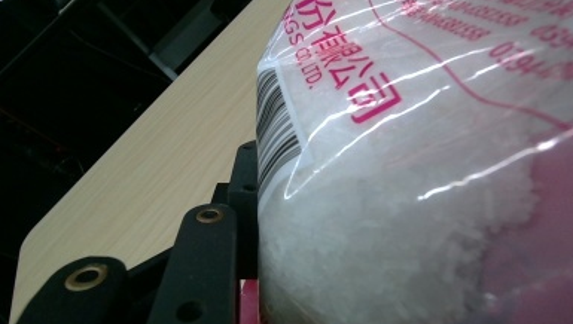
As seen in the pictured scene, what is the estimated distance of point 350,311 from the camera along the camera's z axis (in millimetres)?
60

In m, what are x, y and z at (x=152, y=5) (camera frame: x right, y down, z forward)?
(-0.760, -0.890, 1.821)

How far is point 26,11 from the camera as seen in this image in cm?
137.2

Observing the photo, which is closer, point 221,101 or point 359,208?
point 359,208

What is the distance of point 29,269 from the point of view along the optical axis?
0.381 m

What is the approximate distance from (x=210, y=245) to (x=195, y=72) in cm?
42.2

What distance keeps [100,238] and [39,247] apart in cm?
14.1

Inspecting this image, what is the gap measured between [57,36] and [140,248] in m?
1.049

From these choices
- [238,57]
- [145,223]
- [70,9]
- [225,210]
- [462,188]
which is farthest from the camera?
[70,9]

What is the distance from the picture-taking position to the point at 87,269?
62 mm

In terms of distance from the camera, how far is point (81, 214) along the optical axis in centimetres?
38.9

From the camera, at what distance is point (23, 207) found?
131.5 centimetres

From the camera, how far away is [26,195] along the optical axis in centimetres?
134.7

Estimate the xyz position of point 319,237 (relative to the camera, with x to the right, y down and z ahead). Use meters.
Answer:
(0.006, 0.015, 0.064)

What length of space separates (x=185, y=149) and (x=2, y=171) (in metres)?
1.451

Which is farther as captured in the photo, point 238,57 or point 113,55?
point 113,55

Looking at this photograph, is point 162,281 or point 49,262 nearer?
point 162,281

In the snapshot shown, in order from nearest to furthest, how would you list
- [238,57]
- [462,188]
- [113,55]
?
[462,188] → [238,57] → [113,55]

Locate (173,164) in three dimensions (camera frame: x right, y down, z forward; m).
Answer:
(-0.119, 0.002, 0.337)

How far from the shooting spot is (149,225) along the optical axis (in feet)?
0.980

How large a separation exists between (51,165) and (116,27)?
72.4 cm

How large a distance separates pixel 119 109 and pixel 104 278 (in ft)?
5.850

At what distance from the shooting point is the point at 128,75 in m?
1.612
